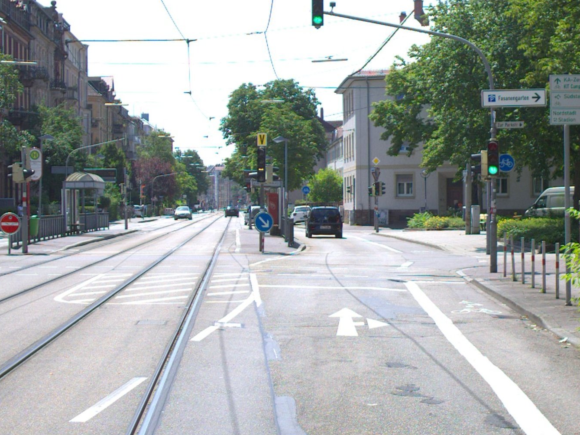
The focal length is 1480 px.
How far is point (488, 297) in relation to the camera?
85.8ft

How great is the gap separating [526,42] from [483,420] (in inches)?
1641

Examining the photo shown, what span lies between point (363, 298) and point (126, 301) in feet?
14.2

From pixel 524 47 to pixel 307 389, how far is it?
40.2 m

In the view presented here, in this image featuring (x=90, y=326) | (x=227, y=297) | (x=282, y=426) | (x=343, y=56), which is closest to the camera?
(x=282, y=426)

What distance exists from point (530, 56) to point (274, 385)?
131ft

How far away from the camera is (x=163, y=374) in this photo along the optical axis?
13.2 m

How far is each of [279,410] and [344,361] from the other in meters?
3.80

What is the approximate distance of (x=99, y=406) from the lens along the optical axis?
1118cm

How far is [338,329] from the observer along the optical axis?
18.9 metres

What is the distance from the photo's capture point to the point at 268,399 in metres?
11.6

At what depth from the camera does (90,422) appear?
10315 mm

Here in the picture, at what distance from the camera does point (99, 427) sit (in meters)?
10.0

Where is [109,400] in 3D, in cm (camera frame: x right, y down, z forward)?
(-136, 138, 1126)

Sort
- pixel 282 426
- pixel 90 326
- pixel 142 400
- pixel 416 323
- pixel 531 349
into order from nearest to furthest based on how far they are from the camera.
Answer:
pixel 282 426 → pixel 142 400 → pixel 531 349 → pixel 90 326 → pixel 416 323

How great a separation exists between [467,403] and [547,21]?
32101 millimetres

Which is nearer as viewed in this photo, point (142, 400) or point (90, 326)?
point (142, 400)

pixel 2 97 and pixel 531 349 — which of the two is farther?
pixel 2 97

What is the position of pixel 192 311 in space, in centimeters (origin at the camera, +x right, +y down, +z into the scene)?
(-136, 131, 2088)

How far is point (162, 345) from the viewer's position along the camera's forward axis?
15.9 m

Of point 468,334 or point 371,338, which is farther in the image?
point 468,334

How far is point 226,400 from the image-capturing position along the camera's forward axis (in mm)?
11492

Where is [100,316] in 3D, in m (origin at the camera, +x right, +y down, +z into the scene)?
(-2.56, 1.32, 20.10)
